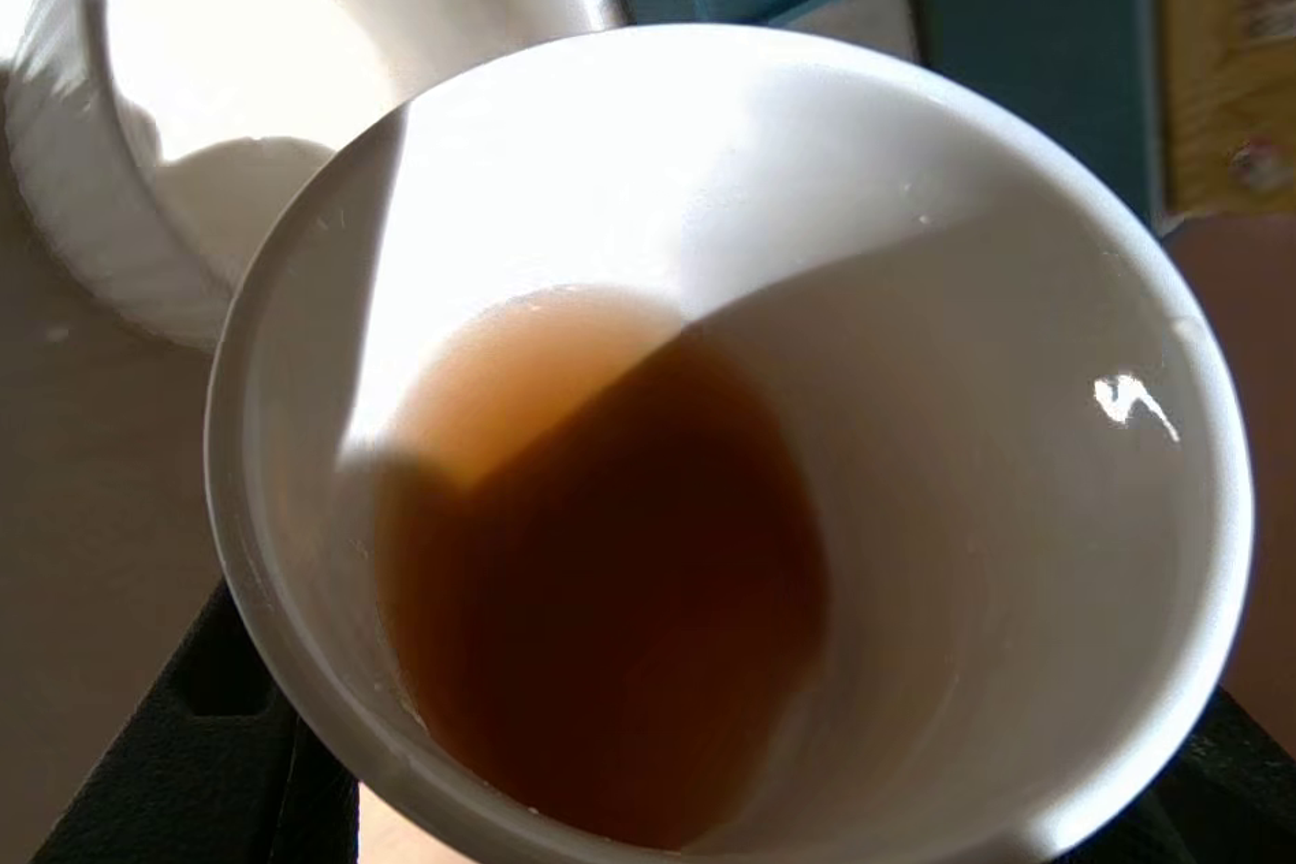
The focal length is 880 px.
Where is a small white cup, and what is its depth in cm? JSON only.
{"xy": [753, 174], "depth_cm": 9.5}
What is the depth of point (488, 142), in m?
0.09
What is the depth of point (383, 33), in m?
0.23
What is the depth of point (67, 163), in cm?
14.1
